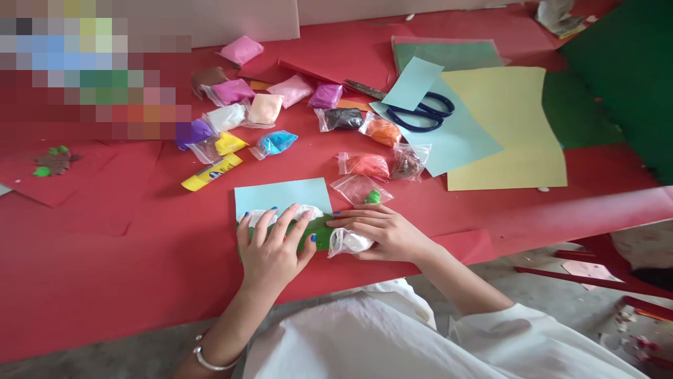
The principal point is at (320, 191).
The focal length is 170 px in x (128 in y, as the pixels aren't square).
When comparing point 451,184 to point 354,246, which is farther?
point 451,184

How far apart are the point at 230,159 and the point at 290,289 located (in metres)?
0.27

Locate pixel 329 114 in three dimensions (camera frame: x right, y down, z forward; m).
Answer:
(0.015, -0.167, 0.277)

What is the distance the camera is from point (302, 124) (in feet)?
0.98

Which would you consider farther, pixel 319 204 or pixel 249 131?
pixel 249 131

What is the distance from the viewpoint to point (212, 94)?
283 mm

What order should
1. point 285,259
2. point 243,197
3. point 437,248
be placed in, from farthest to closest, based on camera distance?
1. point 243,197
2. point 437,248
3. point 285,259

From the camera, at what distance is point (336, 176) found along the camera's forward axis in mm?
281

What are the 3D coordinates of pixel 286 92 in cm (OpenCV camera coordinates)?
(-5.8, -22.2, 28.9)

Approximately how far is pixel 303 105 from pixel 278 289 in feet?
1.23

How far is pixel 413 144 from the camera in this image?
28.1 cm

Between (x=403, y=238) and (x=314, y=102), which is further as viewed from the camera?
(x=314, y=102)

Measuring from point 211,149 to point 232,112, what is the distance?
0.09 m

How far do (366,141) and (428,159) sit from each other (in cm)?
11.0

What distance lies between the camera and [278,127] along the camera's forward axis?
29.9 centimetres

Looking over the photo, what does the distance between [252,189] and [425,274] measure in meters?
0.30

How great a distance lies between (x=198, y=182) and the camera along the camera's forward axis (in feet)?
0.86

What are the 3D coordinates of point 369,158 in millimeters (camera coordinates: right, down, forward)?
(76, -68, 263)

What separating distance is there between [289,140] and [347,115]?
11.3 centimetres

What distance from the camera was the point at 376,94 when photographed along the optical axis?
306 millimetres

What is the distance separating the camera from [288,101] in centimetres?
29.4

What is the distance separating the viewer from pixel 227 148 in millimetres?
275

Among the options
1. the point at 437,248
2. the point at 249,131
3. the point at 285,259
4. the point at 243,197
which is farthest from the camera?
the point at 249,131
